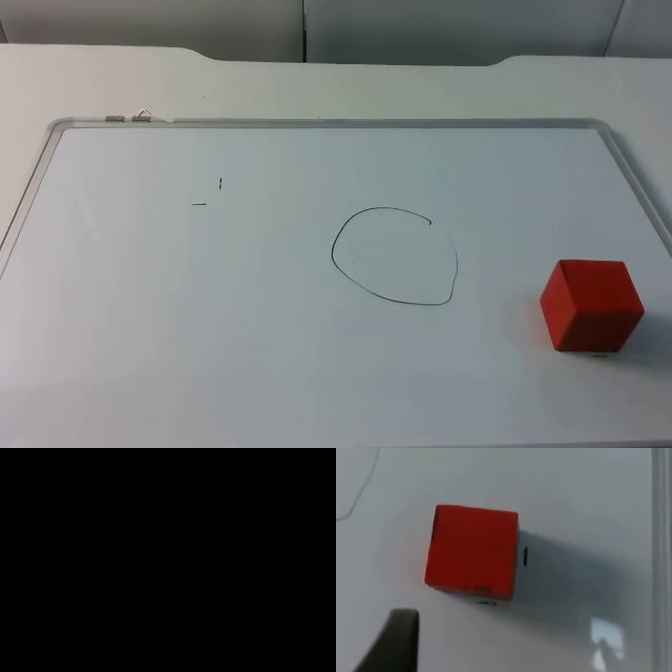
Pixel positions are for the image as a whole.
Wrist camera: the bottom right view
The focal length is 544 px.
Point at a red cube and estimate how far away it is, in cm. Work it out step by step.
Location: (471, 551)
Opposite edges: (428, 549), (517, 559)
Size in pixels = √((517 − 428)² + (559 − 549)²) = 90 px
Real size ≈ 5.1 cm
Depth = focal length × real size ÷ size in pixels = 544 × 5.1 ÷ 90 = 30.8 cm
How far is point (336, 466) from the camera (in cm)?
40.7
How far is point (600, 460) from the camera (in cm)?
37.1
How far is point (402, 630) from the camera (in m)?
0.103
